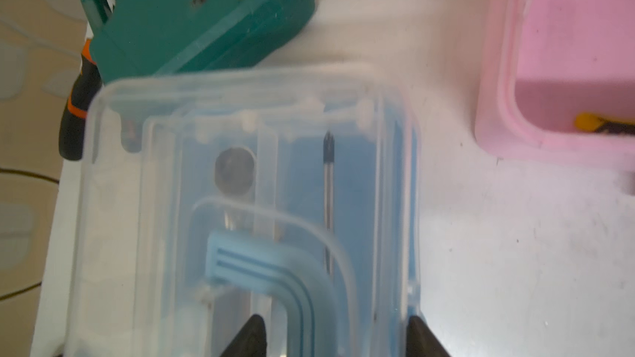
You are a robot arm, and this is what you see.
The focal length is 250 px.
By how much should the gripper move forward to bring its tips level with the orange-and-black screwdriver?
[1] 438 mm [2] 893 mm [3] 105 mm [4] 214 mm
-> 4
My fingers vs the orange-and-black screwdriver: how far apart, left to right?
[1] right by 257 mm [2] left by 257 mm
-> 2
I want to point straight at the orange-and-black screwdriver. In my camera view, up or down?
[1] up [2] down
-> 1
